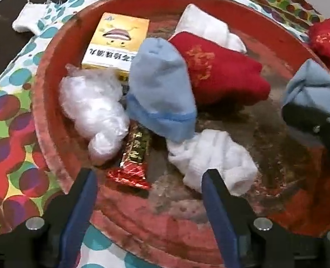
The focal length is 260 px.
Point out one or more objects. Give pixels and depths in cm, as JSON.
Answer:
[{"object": "round red tray", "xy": [47, 108], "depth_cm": 17.0}, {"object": "red-gold snack bar", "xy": [132, 159], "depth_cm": 18.1}, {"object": "yellow box", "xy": [115, 42], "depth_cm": 22.5}, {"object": "red sock", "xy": [220, 71], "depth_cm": 20.3}, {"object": "white plastic wad", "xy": [95, 108], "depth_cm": 17.5}]

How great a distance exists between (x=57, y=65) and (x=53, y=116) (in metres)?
0.05

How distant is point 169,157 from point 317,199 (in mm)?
152

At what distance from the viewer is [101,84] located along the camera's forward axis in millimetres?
186

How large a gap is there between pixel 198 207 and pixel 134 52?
0.475 ft

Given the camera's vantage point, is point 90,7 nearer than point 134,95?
No

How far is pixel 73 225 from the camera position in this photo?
0.08 meters

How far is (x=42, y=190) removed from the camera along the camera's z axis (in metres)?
0.17

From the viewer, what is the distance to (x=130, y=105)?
201 mm

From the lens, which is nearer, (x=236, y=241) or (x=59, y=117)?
(x=236, y=241)

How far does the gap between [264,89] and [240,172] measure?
8.0 centimetres

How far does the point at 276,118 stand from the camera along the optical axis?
0.845 feet

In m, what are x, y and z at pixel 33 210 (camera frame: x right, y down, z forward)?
(-0.093, 0.058, 0.163)

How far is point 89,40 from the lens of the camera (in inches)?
9.61

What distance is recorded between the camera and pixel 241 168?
0.18 metres

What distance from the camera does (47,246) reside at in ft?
0.22

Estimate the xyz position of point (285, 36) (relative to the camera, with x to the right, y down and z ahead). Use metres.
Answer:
(0.166, -0.126, 0.299)

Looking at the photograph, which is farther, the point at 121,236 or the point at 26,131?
the point at 26,131
